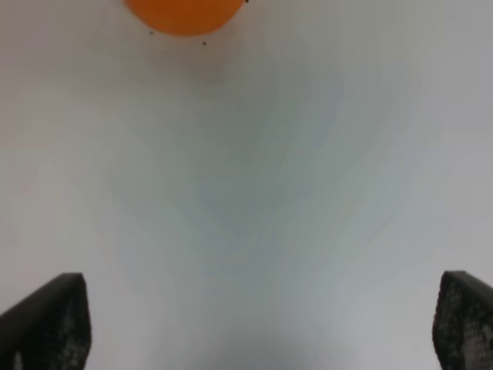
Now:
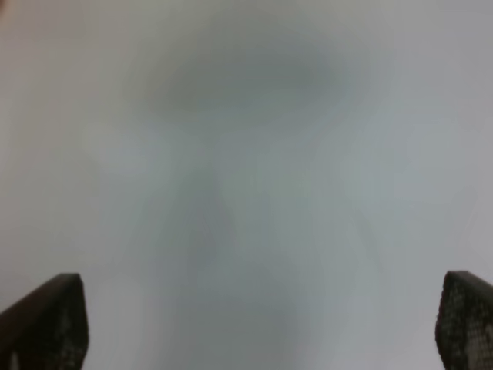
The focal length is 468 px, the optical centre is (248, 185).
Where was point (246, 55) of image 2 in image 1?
[248, 81]
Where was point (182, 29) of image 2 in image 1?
[163, 48]
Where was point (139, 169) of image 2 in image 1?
[133, 239]
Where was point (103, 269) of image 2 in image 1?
[111, 348]
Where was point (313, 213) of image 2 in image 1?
[331, 280]
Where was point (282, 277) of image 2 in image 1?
[297, 348]
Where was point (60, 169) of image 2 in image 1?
[44, 244]
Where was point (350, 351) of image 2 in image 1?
out of view
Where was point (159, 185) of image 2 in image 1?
[157, 255]
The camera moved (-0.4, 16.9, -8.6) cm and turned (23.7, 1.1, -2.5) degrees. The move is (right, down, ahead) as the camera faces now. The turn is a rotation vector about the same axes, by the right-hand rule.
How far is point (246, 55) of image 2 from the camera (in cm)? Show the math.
Same point in image 1: (248, 81)
Lens distortion: small
Without the rotation = (248, 81) rotated by (-23.7, -1.1, 2.5) degrees = (239, 277)
Shift in y = 277 - 55 = 222 px
Pixels from centre = 277 - 185 = 92 px
Depth = (focal length · move down - pixels from centre · move ahead) / shift = (468 · 16.9 - 92 · (-8.6)) / 222 = (7909.2 - (-791.2)) / 222 = 8700.4 / 222 = 39.2 cm
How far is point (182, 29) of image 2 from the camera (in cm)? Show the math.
Same point in image 1: (163, 48)
Lens distortion: small
Without the rotation = (163, 48) rotated by (-23.7, -1.1, 2.5) degrees = (158, 242)
Shift in y = 242 - 29 = 213 px
Pixels from centre = 242 - 185 = 57 px
Depth = (focal length · move down - pixels from centre · move ahead) / shift = (468 · 16.9 - 57 · (-8.6)) / 213 = (7909.2 - (-490.2)) / 213 = 8399.4 / 213 = 39.4 cm
